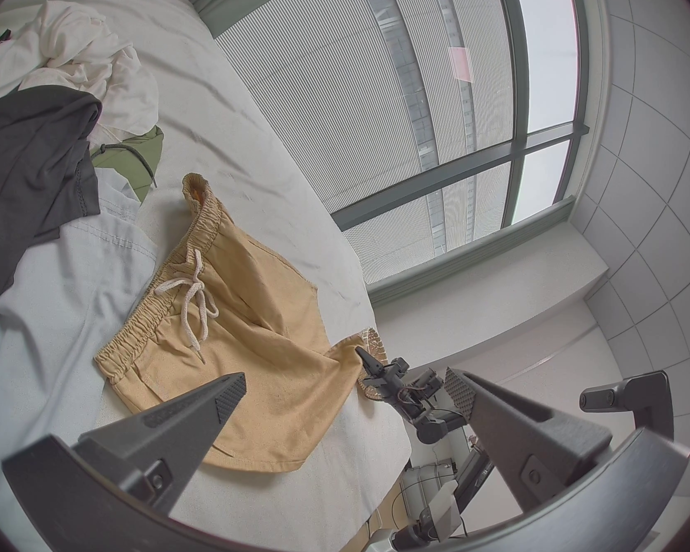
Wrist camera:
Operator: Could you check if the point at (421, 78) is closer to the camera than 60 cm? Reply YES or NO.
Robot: NO
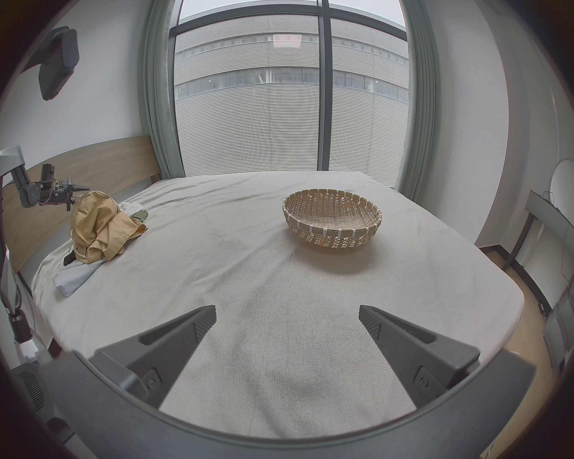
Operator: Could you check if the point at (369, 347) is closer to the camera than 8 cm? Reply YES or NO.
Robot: NO
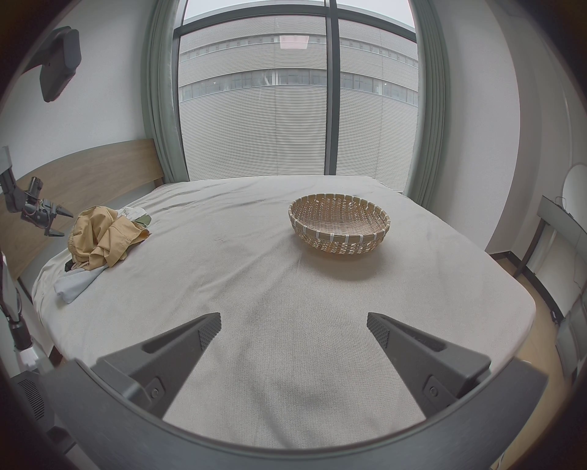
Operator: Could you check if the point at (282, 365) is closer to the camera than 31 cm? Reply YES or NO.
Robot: YES
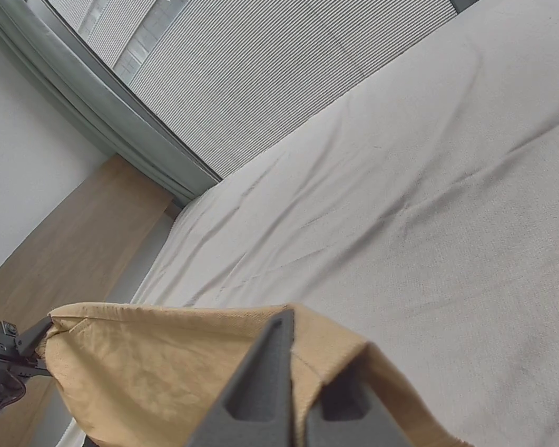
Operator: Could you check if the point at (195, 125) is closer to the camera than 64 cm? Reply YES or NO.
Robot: NO
